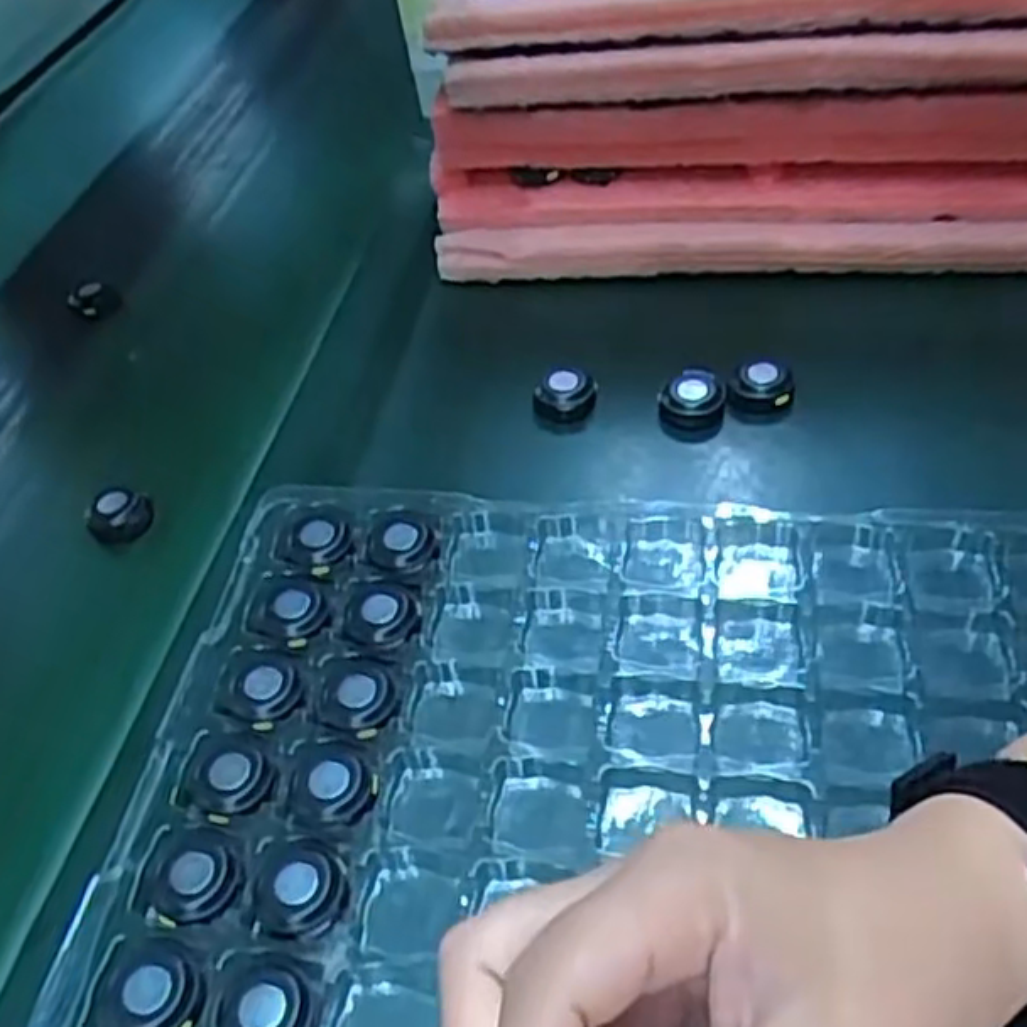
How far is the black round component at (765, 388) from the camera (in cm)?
48.0
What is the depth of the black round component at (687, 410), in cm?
47.9
